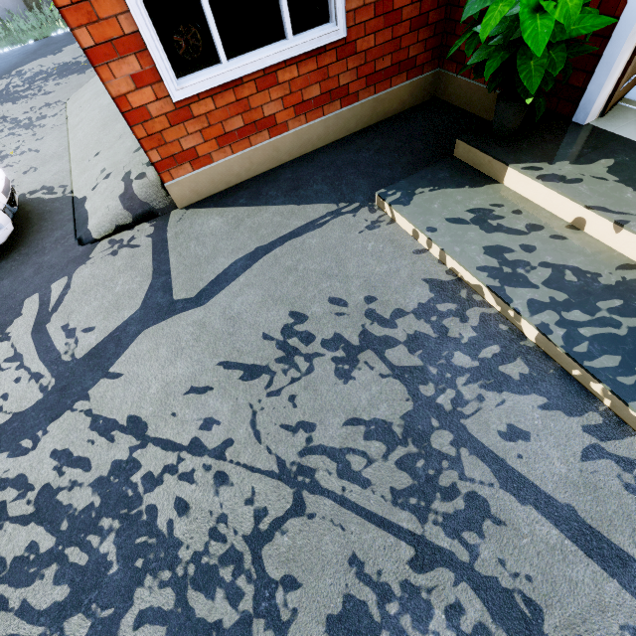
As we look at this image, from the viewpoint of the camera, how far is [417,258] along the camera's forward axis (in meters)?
2.92

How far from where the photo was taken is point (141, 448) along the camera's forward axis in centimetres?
232

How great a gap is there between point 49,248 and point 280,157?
309 centimetres

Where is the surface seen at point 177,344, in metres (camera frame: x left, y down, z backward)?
(1.24, 0.23, -2.80)

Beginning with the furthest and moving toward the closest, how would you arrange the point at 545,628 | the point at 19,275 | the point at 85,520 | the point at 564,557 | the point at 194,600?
the point at 19,275
the point at 85,520
the point at 194,600
the point at 564,557
the point at 545,628

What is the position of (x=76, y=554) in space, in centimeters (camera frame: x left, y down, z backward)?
(152, 149, -200)

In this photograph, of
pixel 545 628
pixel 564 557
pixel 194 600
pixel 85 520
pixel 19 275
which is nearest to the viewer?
pixel 545 628

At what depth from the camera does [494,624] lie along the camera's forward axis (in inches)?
61.1

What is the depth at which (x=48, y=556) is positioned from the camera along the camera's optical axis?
2020 mm

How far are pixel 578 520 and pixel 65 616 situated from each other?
2939mm

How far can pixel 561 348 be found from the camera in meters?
2.11

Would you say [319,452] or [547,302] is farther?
[547,302]

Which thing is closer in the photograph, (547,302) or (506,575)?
(506,575)

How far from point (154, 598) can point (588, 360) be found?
2.99 meters

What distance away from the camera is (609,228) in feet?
7.98

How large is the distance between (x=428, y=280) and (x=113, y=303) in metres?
3.06

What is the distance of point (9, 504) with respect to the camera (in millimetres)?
2240

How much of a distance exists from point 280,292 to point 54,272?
2772mm

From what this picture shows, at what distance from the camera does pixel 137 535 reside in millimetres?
2008

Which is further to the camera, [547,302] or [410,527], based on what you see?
[547,302]

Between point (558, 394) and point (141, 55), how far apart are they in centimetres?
433

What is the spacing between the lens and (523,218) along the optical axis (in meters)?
2.80

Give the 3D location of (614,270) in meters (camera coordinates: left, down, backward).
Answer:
(-2.21, -0.35, -2.37)
